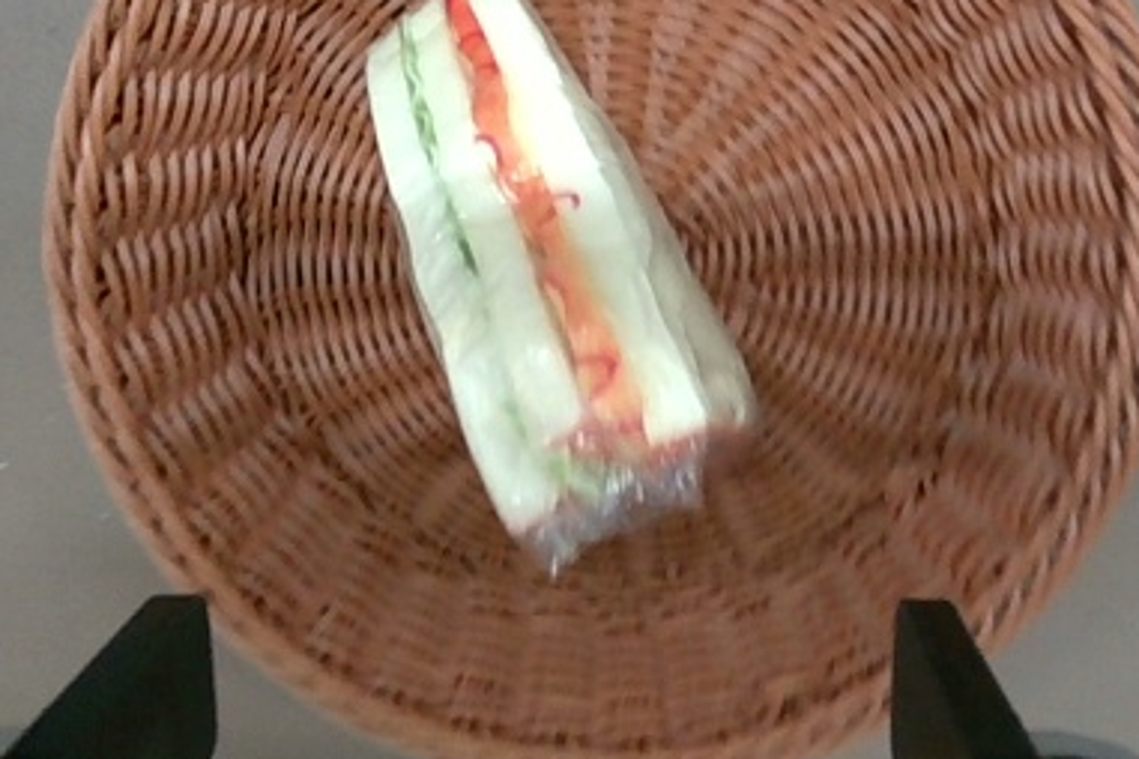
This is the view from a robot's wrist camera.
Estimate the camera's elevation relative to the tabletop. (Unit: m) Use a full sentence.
The lens's height over the tabletop is 0.345 m.
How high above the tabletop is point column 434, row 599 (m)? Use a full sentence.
Point column 434, row 599 is 0.023 m above the tabletop.
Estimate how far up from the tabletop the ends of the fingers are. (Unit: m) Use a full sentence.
The tool tip's height over the tabletop is 0.194 m.
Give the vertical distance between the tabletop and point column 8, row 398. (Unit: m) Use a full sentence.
Measured up from the tabletop, point column 8, row 398 is at 0.000 m.
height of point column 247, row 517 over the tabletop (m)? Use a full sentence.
Point column 247, row 517 is 0.037 m above the tabletop.
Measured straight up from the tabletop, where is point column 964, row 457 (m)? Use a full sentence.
Relative to the tabletop, the height of point column 964, row 457 is 0.026 m.
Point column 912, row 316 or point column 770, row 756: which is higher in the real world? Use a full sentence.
Of point column 912, row 316 and point column 770, row 756, point column 770, row 756 is higher.
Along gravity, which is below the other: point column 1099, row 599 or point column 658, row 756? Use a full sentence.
Of point column 1099, row 599 and point column 658, row 756, point column 1099, row 599 is lower.
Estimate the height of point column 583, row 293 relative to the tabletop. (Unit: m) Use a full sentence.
Measured up from the tabletop, point column 583, row 293 is at 0.110 m.
